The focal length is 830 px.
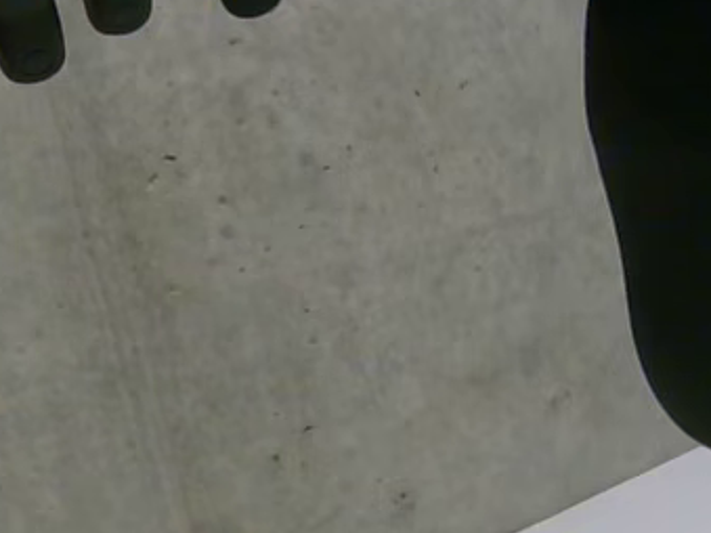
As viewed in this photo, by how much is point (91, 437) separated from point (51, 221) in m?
0.175

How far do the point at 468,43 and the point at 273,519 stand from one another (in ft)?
1.670

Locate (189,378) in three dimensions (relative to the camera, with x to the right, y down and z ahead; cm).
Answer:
(-13.9, 9.4, 67.8)

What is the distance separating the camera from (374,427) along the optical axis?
75.8 cm

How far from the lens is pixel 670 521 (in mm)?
751

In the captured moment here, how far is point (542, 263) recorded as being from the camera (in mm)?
877

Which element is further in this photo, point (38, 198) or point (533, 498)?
point (533, 498)

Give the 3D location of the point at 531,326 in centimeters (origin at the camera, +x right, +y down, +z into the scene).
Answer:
(17.8, 6.2, 86.0)

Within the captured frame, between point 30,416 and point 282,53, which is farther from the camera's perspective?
point 282,53

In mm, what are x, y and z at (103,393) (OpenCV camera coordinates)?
(-202, 102, 642)

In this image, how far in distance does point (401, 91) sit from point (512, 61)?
0.145 meters

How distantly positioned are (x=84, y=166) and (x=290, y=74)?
21.2cm

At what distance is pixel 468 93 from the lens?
857 millimetres

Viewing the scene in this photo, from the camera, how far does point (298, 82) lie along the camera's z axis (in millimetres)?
763

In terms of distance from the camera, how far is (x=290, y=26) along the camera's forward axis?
76.7cm

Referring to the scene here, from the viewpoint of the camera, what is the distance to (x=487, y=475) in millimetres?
812

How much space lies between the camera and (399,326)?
2.574ft

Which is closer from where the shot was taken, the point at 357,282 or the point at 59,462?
the point at 59,462

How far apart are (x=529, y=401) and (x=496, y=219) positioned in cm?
18.8

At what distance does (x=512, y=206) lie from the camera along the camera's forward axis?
2.845 feet

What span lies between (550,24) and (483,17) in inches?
3.49
